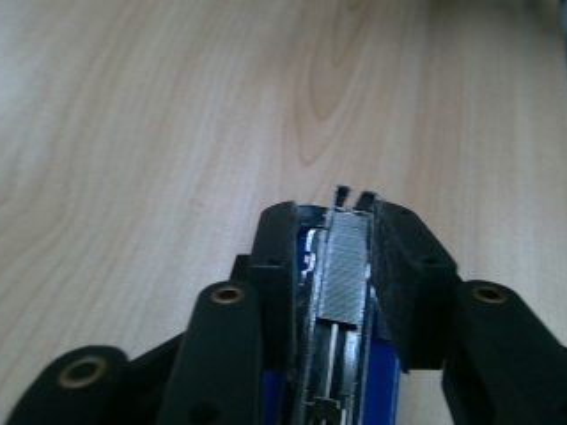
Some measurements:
Q1. the depth at the surface at (x=489, y=91)? (in inches) Roughly is fine.
A1. around 8 inches

Q2. How far away does the surface at (x=140, y=105) sit from the point where this was shot? (in inches) Roughly is fine.
A2. around 7 inches

Q3. Checking: how far is the surface at (x=422, y=408) from the surface at (x=303, y=270)? (in inches) Roughly is fine.
A3. around 3 inches

Q4. Can you tell how far the surface at (x=227, y=91) is from the camera? (in inches) Roughly is fine.
A4. around 8 inches

Q5. Who's closer to the camera, the surface at (x=422, y=408) or the surface at (x=518, y=305)?
A5. the surface at (x=518, y=305)

